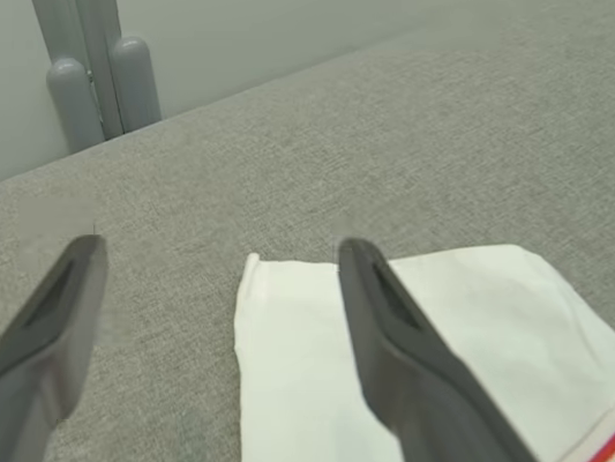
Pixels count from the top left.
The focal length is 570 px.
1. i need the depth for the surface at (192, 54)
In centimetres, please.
60.5 centimetres
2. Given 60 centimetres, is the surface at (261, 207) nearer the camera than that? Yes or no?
Yes
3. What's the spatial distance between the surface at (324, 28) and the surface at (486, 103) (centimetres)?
44.1 centimetres
